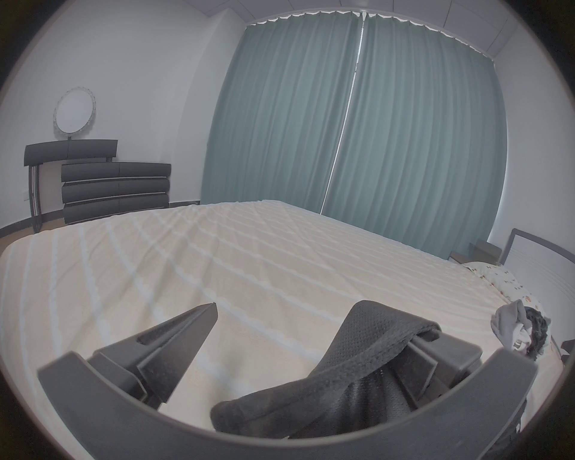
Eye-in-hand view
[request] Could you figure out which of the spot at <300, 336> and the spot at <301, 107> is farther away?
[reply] the spot at <301, 107>
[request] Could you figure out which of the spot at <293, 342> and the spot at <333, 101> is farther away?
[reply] the spot at <333, 101>
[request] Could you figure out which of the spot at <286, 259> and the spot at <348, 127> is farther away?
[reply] the spot at <348, 127>
